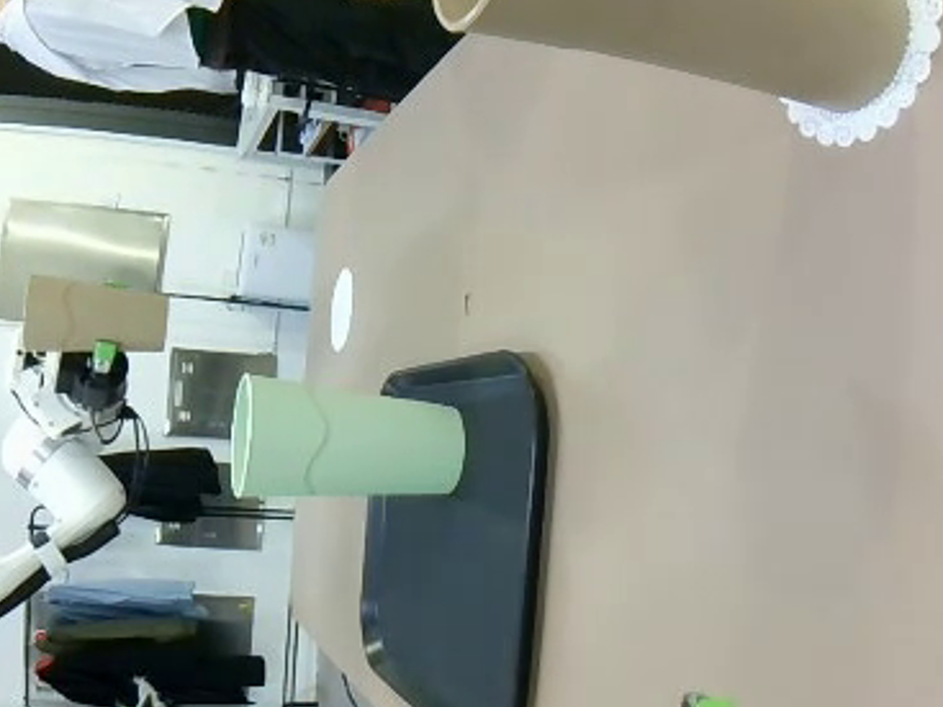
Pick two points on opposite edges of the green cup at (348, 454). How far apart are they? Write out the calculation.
True size ≈ 7.0 cm
Edge pixels: (348, 394), (348, 494)
Size in pixels = 494 - 394 = 100 px
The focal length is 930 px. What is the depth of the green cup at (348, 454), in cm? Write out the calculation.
Depth = focal length · true size / size in pixels = 930 · 7.0 / 100 = 65.1 cm
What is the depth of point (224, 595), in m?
4.332
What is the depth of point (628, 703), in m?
0.444
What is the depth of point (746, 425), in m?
0.371
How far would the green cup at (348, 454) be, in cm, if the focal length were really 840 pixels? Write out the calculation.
Depth = focal length · true size / size in pixels = 840 · 7.0 / 100 = 58.8 cm
